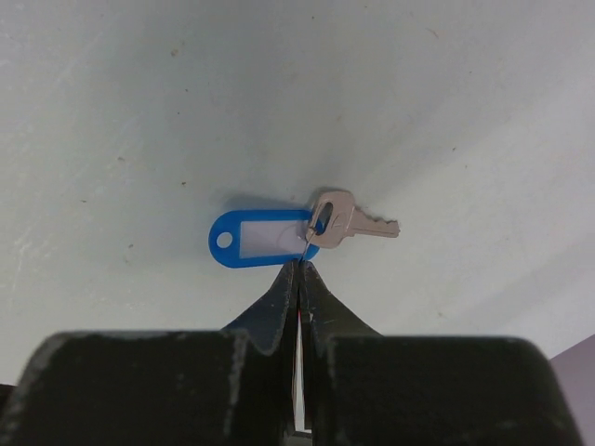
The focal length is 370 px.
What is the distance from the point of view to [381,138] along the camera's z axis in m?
0.138

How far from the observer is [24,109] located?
0.095 metres

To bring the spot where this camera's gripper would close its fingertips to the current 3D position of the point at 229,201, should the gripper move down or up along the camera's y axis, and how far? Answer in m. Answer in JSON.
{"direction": "up", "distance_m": 0.026}

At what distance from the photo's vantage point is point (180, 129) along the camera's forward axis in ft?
0.367

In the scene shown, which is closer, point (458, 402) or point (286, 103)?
point (458, 402)

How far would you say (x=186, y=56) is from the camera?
9.9cm

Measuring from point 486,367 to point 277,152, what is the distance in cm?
10.6

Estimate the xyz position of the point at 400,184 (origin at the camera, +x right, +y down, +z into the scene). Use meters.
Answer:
(0.043, -0.018, 0.157)

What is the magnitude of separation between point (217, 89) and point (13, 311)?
0.117m

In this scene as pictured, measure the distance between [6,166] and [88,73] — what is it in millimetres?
38

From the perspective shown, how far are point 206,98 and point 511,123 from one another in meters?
0.127

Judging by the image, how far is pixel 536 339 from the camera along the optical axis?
14.26 inches

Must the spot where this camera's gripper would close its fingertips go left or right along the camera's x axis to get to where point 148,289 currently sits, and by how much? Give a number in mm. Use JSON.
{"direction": "left", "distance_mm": 63}

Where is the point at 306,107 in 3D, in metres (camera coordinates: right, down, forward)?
(0.001, -0.039, 0.120)

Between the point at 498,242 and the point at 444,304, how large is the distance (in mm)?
57

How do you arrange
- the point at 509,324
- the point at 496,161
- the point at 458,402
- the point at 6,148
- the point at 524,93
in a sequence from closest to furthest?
the point at 458,402, the point at 6,148, the point at 524,93, the point at 496,161, the point at 509,324

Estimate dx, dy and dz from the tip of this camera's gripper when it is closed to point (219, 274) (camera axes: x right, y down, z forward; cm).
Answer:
(-3.5, 0.5, 1.0)

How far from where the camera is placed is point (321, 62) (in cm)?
11.2

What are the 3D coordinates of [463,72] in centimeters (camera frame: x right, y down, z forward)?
(5.8, -5.5, 13.0)

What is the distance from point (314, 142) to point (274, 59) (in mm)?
33

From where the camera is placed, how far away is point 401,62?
0.394 feet

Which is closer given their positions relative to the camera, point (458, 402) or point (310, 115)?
point (458, 402)

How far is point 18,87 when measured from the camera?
9.2 centimetres

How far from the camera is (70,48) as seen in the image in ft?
0.294

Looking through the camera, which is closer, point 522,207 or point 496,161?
point 496,161

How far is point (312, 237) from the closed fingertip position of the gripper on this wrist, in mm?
14

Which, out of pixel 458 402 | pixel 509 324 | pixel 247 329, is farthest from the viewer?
pixel 509 324
